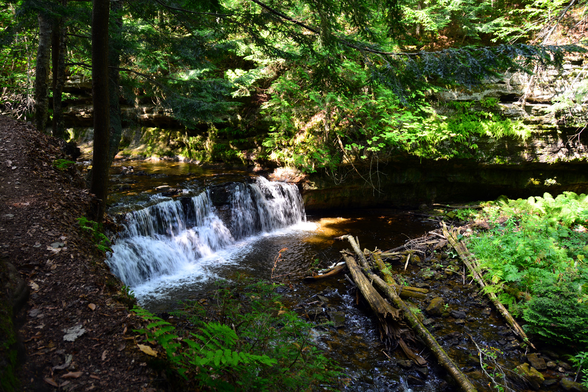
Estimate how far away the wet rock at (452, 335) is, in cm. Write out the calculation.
Edge pixels: (444, 337), (461, 334)
True size ≈ 31.4 cm
Apparent size = sqrt((461 - 444)^2 + (337 - 334)^2) = 17 px
Focal length ≈ 280 px
Depth = focal length * true size / apparent size = 280 * 31.4 / 17 = 517.2 cm
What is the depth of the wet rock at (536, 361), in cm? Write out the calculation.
Edge pixels: (526, 355), (546, 368)
True size ≈ 37.4 cm
Apparent size = sqrt((546 - 526)^2 + (368 - 355)^2) = 24 px
Depth = focal length * true size / apparent size = 280 * 37.4 / 24 = 436.3 cm
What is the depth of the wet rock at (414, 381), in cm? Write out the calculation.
Edge pixels: (407, 381), (424, 382)
True size ≈ 25.2 cm
Apparent size = sqrt((424 - 407)^2 + (382 - 381)^2) = 17 px
Depth = focal length * true size / apparent size = 280 * 25.2 / 17 = 415.1 cm
